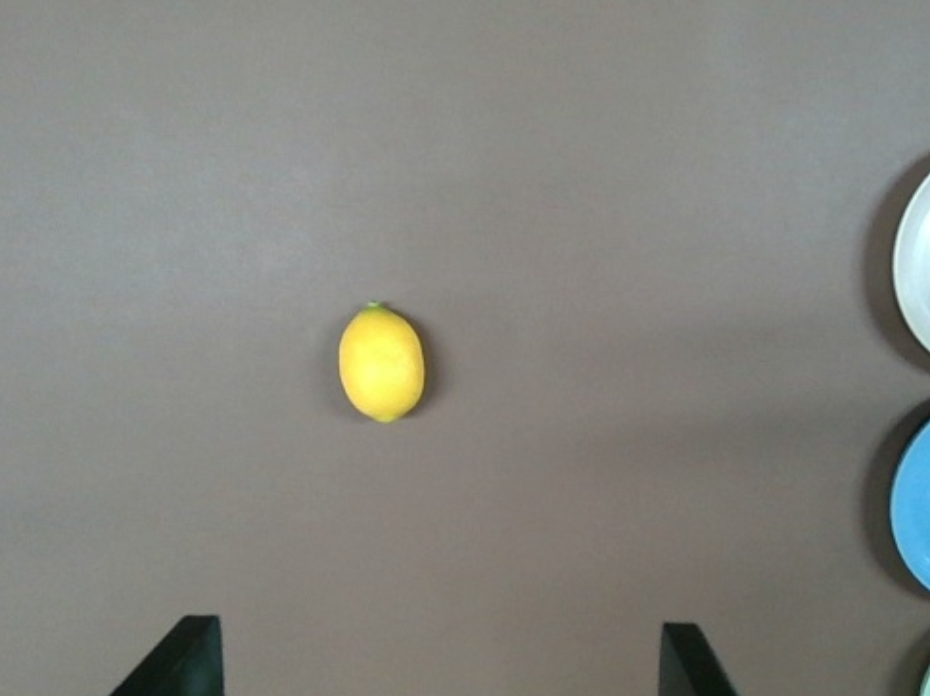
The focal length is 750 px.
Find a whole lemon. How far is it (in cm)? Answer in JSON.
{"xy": [378, 349], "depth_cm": 52.8}
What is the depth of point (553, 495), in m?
0.600
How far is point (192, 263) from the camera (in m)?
0.564
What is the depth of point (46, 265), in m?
0.561
